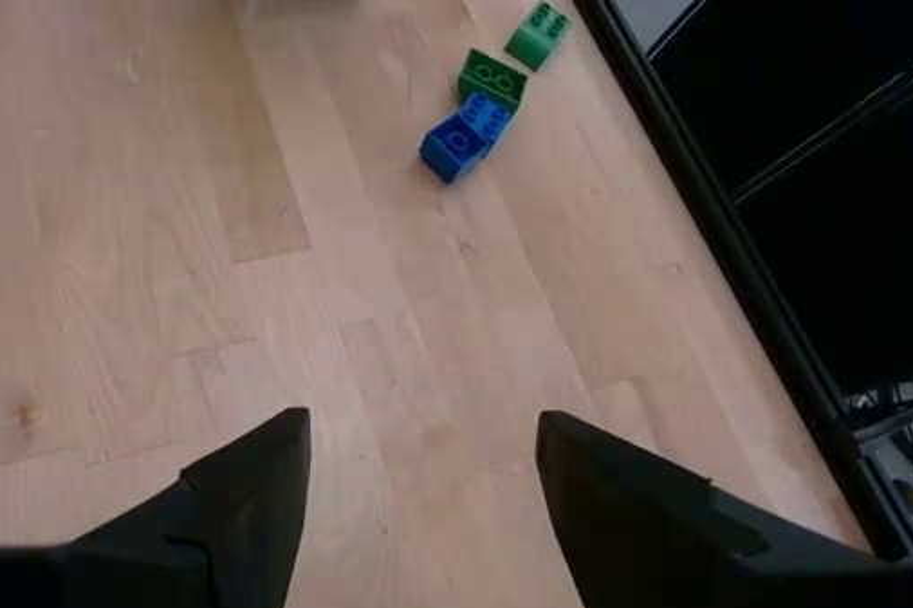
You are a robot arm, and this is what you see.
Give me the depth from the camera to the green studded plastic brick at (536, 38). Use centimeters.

around 44.7 centimeters

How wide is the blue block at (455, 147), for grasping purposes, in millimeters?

around 38 millimeters

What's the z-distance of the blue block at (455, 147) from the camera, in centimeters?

around 37.8 centimeters

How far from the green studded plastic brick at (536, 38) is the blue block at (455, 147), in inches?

around 5.7 inches

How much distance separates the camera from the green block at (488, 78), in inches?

around 16.2 inches

